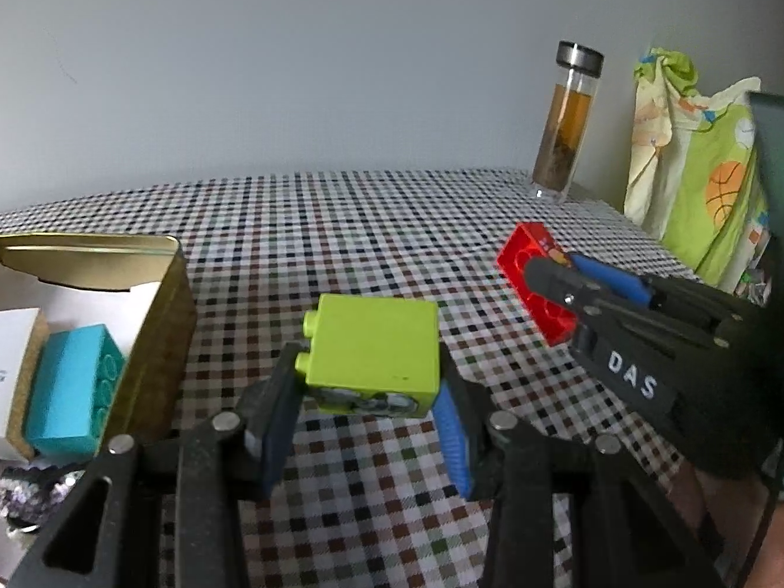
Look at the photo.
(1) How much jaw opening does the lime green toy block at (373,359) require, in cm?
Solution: 3.8 cm
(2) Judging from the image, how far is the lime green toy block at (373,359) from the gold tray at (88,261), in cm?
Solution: 20.6 cm
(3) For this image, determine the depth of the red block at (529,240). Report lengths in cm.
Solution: 18.4 cm
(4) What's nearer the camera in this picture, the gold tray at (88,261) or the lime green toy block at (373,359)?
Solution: the lime green toy block
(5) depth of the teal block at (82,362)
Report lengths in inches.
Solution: 4.7 in
